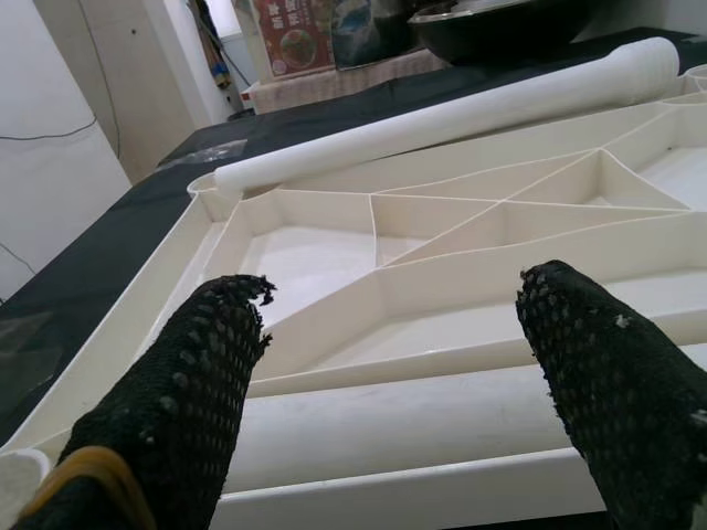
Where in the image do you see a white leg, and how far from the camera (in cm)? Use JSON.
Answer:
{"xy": [442, 414], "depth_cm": 14.5}

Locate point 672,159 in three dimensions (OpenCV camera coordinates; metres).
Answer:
(0.225, -0.073, 0.318)

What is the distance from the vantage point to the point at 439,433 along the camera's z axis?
0.463ft

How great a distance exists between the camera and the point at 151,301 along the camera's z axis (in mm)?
284

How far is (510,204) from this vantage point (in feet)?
0.851

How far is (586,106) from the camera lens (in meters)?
0.358

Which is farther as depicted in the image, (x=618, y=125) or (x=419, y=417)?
(x=618, y=125)

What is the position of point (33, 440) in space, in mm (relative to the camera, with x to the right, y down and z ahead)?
(-135, 74, 185)

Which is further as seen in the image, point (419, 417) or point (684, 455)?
point (419, 417)

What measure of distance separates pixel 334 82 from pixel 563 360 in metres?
1.097

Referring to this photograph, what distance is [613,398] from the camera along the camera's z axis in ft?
0.226

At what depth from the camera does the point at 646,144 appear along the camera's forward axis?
319mm

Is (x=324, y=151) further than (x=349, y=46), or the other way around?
(x=349, y=46)

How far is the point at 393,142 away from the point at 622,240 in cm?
19.8

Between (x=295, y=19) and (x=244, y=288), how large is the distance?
1.103m

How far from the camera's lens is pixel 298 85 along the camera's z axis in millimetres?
1086

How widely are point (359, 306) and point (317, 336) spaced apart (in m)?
0.027

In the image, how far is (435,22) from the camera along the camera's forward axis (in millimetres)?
776
